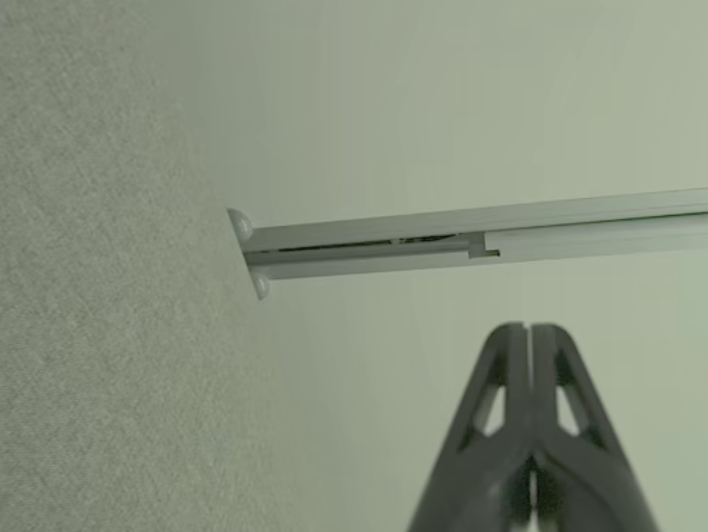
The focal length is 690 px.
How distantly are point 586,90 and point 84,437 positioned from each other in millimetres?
567

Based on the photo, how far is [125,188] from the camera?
1.030 feet

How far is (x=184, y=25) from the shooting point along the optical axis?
0.701m

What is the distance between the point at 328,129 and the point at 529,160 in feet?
0.679

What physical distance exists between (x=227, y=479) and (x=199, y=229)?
12.6cm

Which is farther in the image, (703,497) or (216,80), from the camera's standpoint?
(703,497)

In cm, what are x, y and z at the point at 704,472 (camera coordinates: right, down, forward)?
(49.3, 29.8, 88.3)

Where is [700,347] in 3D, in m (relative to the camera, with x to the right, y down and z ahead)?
(0.429, 0.102, 0.786)

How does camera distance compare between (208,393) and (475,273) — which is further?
(475,273)

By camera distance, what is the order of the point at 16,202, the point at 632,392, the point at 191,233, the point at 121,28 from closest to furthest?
the point at 16,202 → the point at 121,28 → the point at 191,233 → the point at 632,392

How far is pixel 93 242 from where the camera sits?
11.25 inches

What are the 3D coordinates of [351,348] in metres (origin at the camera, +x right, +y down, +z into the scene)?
(-0.001, 0.100, 0.851)

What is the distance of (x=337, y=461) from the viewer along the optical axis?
937 millimetres

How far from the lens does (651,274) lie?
2.457 ft

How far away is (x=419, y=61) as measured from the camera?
68.0cm

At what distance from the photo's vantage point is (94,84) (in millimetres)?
304

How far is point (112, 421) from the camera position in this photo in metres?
0.275

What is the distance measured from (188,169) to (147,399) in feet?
0.430

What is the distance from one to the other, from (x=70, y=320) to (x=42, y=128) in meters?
0.066

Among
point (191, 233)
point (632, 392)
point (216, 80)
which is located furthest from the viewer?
point (632, 392)

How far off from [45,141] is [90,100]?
0.127 feet

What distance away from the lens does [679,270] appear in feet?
2.427

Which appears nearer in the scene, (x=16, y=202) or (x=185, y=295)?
(x=16, y=202)
